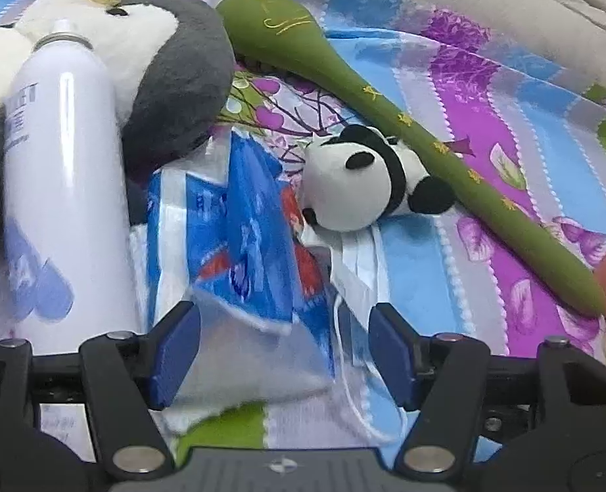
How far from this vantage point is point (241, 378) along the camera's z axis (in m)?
0.233

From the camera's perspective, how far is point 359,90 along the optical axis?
15.92 inches

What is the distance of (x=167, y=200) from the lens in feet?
0.919

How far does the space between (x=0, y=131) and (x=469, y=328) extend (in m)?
0.300

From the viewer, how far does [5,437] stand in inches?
2.28

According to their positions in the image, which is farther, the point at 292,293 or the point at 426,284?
the point at 426,284

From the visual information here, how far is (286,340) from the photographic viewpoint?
0.229m

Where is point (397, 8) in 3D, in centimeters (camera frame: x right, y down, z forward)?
(10.6, -26.0, 49.1)

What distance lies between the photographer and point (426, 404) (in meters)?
0.077

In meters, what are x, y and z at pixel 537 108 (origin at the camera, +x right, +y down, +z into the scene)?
(0.278, -0.156, 0.517)

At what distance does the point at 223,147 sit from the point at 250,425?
181 mm

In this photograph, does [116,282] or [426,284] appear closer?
[116,282]

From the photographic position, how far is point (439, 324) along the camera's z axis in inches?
12.23

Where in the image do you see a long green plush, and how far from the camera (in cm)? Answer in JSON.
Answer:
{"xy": [391, 114], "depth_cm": 39.5}

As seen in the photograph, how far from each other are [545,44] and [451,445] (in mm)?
615

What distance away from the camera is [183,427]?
230mm

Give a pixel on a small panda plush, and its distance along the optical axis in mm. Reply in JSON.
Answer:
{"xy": [366, 180], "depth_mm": 303}

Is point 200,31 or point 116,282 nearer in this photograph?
point 116,282

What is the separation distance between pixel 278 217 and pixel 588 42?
0.571 metres

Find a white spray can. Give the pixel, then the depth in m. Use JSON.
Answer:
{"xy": [66, 194], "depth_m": 0.191}
